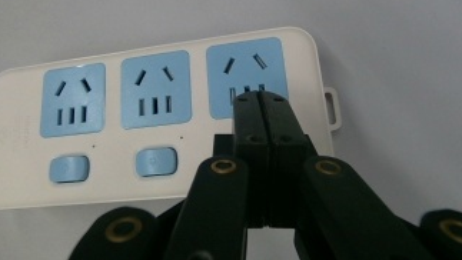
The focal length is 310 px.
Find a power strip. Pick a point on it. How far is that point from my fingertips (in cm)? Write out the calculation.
Where the fingertips would meet: pixel (250, 110), depth ≈ 11.2 cm
Power strip: pixel (105, 122), depth ≈ 14.4 cm
Ahead = object depth - fingertip depth = 14.4 - 11.2 = 3.2 cm
Right of the fingertips ≈ -6.4 cm
Down from the fingertips ≈ 0.7 cm
Total distance = sqrt(ahead^2 + right^2 + down^2) = sqrt(3.2^2 + (-6.4)^2 + 0.7^2) = 7.2 cm
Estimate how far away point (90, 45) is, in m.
0.190
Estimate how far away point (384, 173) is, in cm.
14.3
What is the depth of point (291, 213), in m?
0.074
